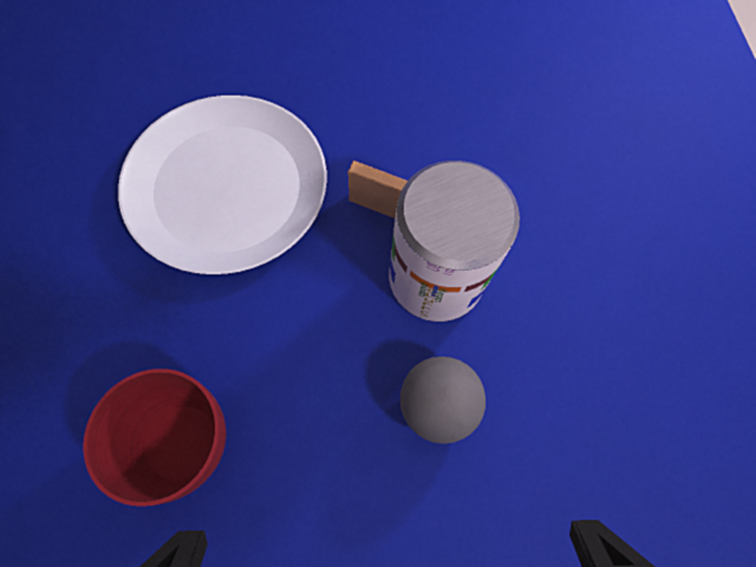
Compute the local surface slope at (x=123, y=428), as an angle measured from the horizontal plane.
around 73 degrees

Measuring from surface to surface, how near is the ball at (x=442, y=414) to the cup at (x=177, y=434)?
around 0.113 m

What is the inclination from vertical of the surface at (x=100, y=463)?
around 4 degrees

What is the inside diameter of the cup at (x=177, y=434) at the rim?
around 0.074 m

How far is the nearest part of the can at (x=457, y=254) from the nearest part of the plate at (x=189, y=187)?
around 0.067 m

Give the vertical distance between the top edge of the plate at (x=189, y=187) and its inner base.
around 0.012 m

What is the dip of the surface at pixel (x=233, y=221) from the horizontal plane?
around 0 degrees

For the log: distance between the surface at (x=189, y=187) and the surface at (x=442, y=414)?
around 0.273 m

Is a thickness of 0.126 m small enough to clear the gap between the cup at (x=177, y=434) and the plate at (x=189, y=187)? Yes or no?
no

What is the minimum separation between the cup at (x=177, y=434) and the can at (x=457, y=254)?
around 0.144 m

